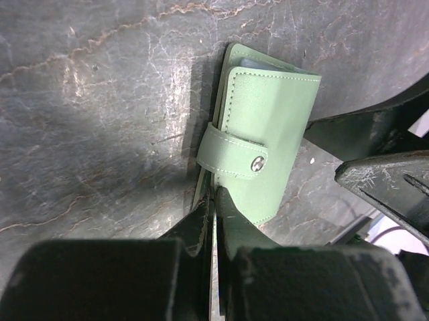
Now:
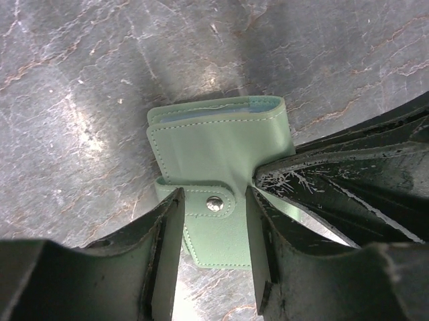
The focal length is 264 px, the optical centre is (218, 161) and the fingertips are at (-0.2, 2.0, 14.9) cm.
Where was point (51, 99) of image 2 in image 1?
[197, 50]
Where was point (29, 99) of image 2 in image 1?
[180, 38]
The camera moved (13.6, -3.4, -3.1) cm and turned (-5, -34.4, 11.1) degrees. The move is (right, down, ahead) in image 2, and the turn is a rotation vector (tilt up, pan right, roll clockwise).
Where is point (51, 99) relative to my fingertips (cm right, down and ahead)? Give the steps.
Same point in image 1: (197, 50)
Lens distortion: small
With the camera's turn undone = (197, 50) rotated by (5, 34.4, -11.1) degrees = (342, -4)
Shift in x = 342 - 51 = 291 px
Pixels from centre = 342 - 218 = 124 px
Depth = (focal length * move right - pixels from centre * move ahead) / shift = (264 * 13.6 - 124 * (-3.1)) / 291 = (3590.4 - (-384.4)) / 291 = 3974.8 / 291 = 13.7 cm
Right of the camera = (x - centre x) * depth / focal length = (51 - 218) * 13.7 / 264 = -8.7 cm
Down from the camera = (y - centre y) * depth / focal length = (99 - 161) * 13.7 / 264 = -3.2 cm
From the fingertips = (right, down, depth) - fingertips = (-8.7, -3.2, 13.7) - (-0.2, 2.0, 14.9) = (-8.5, -5.2, -1.2) cm
Between the fingers? no
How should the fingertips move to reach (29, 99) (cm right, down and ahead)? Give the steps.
Same point in image 1: (180, 38)
Lens distortion: small
With the camera's turn undone = (180, 38) rotated by (5, 34.4, -11.1) degrees = (319, -8)
Shift in x = 319 - 29 = 290 px
Pixels from centre = 319 - 218 = 101 px
Depth = (focal length * move right - pixels from centre * move ahead) / shift = (264 * 13.6 - 101 * (-3.1)) / 290 = (3590.4 - (-313.1)) / 290 = 3903.5 / 290 = 13.5 cm
Right of the camera ~ -9.9 cm
Down from the camera ~ -3.2 cm
From the fingertips = (right, down, depth) - fingertips = (-9.9, -3.2, 13.5) - (-0.2, 2.0, 14.9) = (-9.7, -5.2, -1.4) cm
Between the fingers? no
